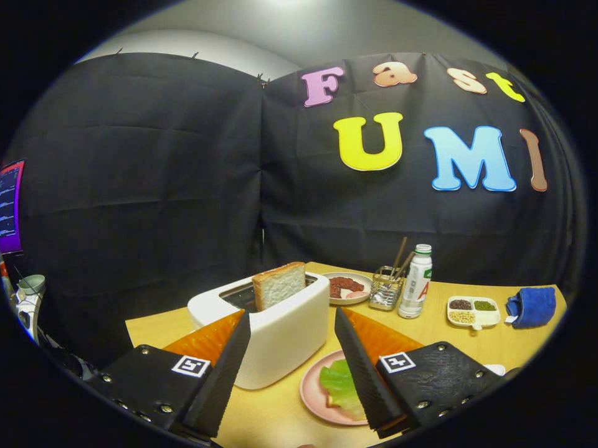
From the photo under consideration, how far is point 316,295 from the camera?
27.6 cm

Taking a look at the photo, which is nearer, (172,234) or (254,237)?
(172,234)

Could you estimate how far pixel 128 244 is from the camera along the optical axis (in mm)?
633

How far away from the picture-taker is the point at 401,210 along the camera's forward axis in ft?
2.40

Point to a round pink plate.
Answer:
(313, 392)

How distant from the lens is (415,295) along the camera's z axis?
0.38m

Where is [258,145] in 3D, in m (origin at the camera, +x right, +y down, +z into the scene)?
(-0.246, -0.565, 1.169)

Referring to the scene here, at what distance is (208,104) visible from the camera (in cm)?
87.4

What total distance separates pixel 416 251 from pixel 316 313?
0.27 metres

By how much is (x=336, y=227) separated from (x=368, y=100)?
0.75 meters

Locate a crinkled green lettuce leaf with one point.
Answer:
(342, 385)

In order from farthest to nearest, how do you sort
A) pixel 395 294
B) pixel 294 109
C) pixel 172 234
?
pixel 294 109, pixel 172 234, pixel 395 294

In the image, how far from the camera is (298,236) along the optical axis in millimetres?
1043

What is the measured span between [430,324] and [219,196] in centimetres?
105.7

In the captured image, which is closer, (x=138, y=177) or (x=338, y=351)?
(x=338, y=351)

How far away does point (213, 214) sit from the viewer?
3.161 ft

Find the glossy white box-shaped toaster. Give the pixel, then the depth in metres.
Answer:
[274, 335], 0.208 metres

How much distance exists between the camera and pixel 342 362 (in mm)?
251

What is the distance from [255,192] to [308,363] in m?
1.05

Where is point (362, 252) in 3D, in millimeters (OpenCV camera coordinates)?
(269, 136, 831)
